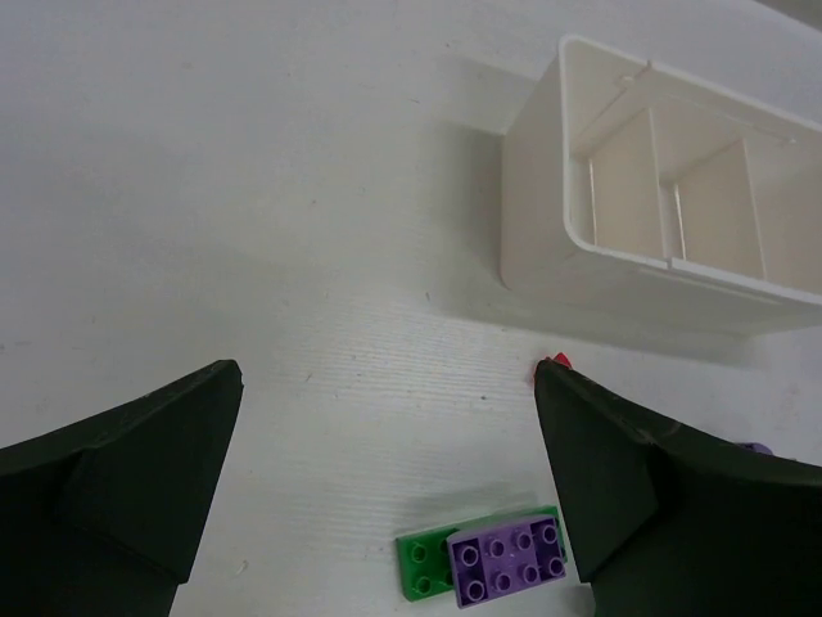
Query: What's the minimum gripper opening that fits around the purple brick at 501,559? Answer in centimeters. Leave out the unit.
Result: 3.4
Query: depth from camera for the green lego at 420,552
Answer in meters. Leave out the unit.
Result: 0.269
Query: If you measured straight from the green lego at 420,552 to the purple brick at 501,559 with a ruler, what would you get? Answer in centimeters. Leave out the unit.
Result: 4.4
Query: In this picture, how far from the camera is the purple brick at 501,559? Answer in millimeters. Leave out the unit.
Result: 254
